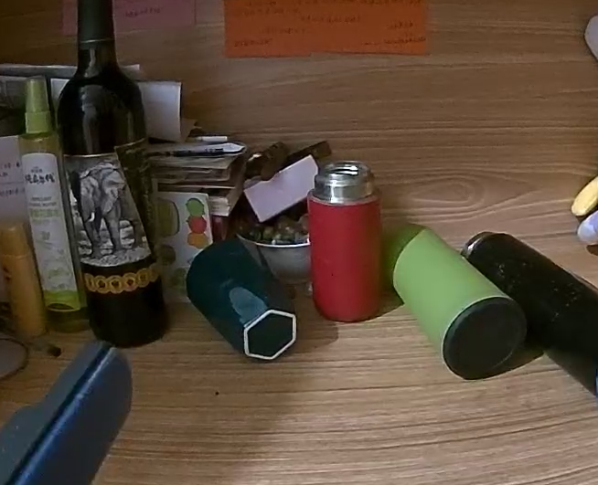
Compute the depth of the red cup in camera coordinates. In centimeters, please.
about 44.9 cm
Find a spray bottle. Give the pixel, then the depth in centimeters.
<42, 207>, 43.1 cm
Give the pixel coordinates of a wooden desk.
<321, 465>
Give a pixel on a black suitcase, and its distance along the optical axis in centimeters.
not found
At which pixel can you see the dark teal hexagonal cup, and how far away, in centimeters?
<240, 299>, 41.5 cm
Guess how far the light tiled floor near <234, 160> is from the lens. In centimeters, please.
no light tiled floor in view
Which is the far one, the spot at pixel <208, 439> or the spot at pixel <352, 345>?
the spot at pixel <352, 345>
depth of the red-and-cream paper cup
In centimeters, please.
red-and-cream paper cup not found
